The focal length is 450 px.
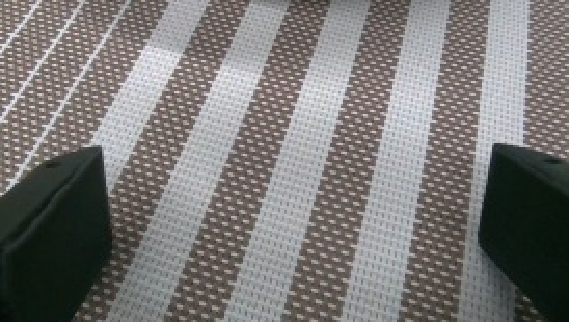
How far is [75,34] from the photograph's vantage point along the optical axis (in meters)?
0.123

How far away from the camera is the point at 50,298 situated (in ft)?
0.215

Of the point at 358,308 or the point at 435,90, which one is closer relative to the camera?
the point at 358,308

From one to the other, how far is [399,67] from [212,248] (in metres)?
0.070

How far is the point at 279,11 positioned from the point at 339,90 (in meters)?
0.032

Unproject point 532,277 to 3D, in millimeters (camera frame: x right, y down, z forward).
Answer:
(42, 19, 79)

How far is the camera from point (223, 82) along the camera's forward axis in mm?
119

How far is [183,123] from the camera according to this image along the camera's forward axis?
11.2 centimetres

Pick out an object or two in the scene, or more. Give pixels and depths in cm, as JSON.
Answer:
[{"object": "placemat", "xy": [285, 158], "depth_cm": 11.0}]

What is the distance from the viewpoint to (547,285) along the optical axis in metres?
0.076

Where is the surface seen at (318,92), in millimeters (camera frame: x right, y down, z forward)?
(9, -18, 119)

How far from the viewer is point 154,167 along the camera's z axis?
10.7 centimetres

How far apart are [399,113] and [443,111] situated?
0.038 feet

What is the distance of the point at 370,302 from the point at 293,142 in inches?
1.59

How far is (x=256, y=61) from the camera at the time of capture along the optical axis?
0.401 feet

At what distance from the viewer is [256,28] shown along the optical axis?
12.8 centimetres

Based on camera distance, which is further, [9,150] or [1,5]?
[1,5]

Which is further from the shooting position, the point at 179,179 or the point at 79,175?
the point at 179,179
